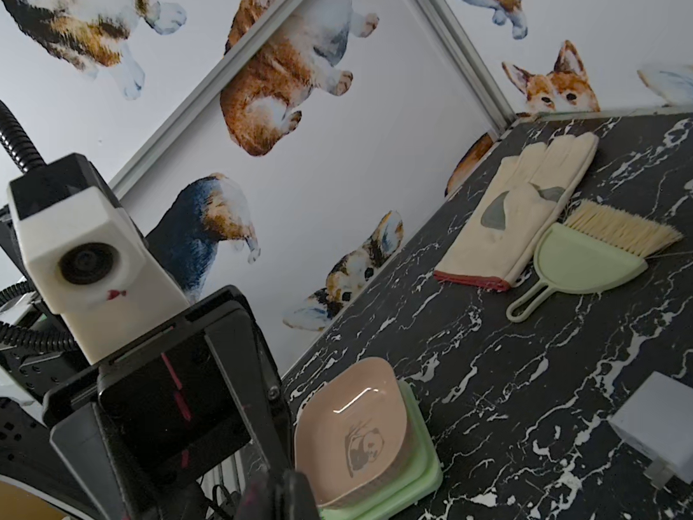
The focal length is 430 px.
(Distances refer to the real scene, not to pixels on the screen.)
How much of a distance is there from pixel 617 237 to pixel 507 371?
17.3 centimetres

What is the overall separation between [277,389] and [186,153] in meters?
0.612

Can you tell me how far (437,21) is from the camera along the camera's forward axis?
2.507ft

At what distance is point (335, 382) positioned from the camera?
0.537 m

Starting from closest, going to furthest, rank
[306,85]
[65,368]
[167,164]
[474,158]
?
[65,368], [167,164], [306,85], [474,158]

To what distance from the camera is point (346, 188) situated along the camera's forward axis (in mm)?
799

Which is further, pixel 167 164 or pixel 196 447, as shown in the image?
pixel 167 164

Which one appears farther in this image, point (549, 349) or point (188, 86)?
point (188, 86)

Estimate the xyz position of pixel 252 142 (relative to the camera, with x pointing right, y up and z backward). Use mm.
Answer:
(-167, 190, -717)

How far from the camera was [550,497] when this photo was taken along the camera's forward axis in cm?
37.7

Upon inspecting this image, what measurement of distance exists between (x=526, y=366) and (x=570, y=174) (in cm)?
26.2

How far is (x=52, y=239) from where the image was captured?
0.395 ft

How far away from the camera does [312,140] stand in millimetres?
753

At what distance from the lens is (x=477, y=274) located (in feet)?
1.948

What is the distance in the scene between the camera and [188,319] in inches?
7.24

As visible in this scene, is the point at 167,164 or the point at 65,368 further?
the point at 167,164

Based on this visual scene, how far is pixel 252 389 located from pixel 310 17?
2.259ft

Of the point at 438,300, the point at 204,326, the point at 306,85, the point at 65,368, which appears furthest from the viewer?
the point at 306,85

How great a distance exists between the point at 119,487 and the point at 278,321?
0.684 m

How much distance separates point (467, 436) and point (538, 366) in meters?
0.095

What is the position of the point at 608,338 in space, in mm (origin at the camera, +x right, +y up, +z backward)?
(236, -67, -438)

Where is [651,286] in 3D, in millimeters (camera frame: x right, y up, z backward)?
(277, -22, -446)

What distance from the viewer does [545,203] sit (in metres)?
0.589
